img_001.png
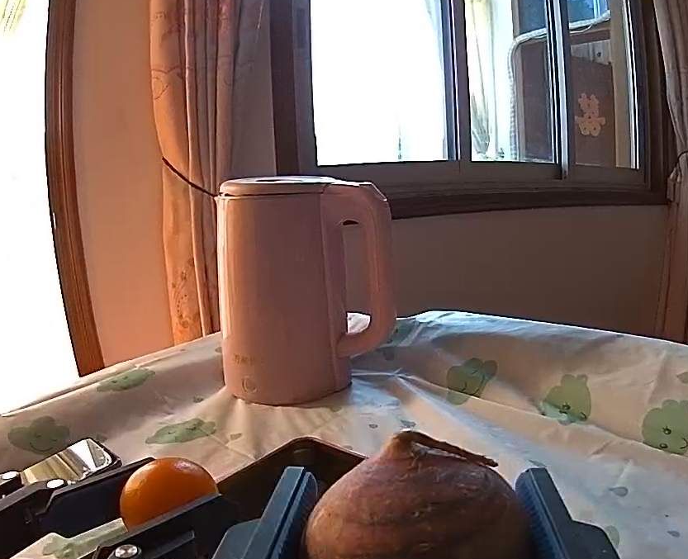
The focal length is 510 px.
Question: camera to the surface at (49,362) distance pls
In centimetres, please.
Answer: The surface at (49,362) sits about 106.2 cm away.

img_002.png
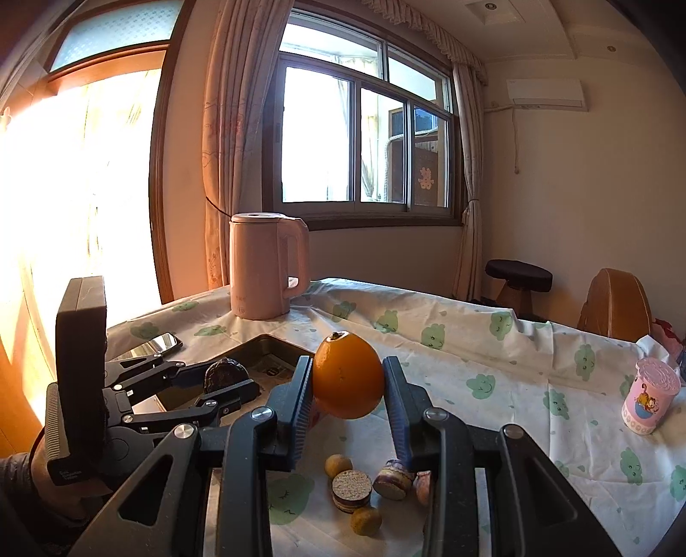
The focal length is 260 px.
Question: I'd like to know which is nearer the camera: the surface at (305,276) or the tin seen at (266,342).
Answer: Going with the tin seen at (266,342).

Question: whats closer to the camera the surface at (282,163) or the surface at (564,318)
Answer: Going with the surface at (282,163).

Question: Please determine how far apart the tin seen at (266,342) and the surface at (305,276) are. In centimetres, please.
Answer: Roughly 18.5 cm.

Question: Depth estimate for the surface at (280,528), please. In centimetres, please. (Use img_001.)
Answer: That's 8.9 cm.

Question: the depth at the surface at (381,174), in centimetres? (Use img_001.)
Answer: Maybe 141.1 cm.

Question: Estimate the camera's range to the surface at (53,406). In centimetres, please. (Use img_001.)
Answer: The camera is 44.4 cm from the surface at (53,406).

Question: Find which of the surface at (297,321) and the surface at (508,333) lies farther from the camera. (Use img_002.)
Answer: The surface at (297,321) is further away.

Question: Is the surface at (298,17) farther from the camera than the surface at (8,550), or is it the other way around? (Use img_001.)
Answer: I think the surface at (298,17).

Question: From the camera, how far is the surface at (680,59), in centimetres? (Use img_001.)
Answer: 172.9 cm or so.

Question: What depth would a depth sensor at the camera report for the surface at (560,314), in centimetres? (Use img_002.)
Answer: Roughly 181.0 cm from the viewpoint.

